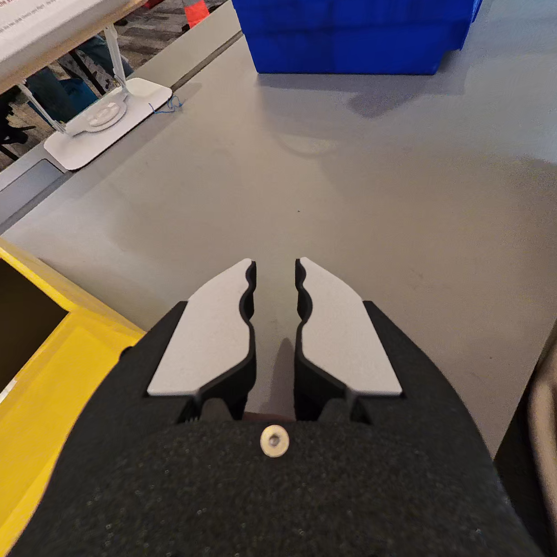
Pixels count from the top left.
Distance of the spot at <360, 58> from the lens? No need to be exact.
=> roughly 12 inches
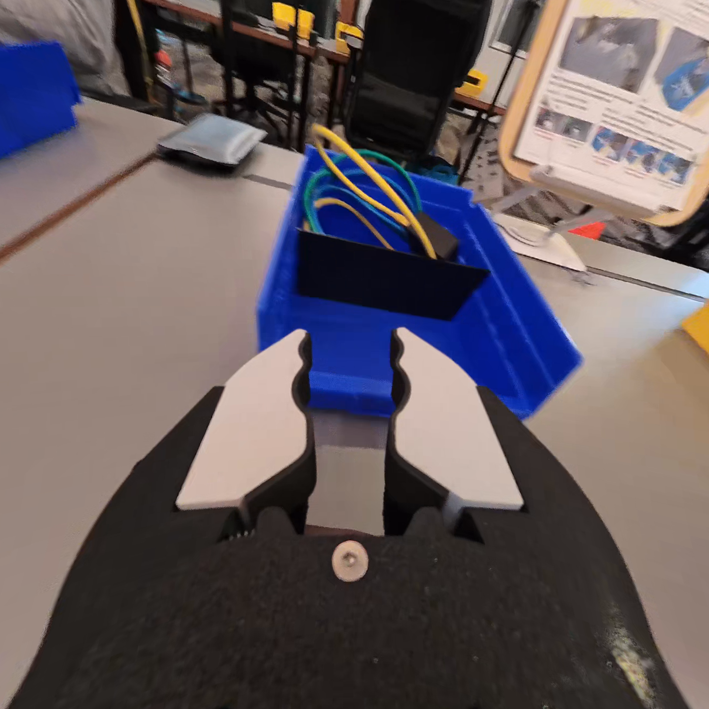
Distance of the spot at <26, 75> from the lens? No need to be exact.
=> roughly 15 inches
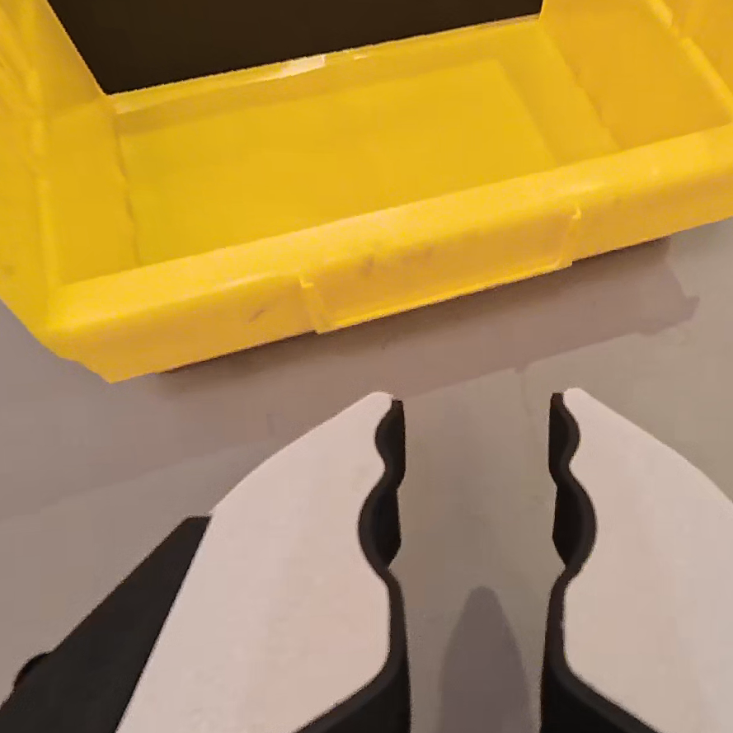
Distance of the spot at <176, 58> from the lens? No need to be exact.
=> roughly 11 inches
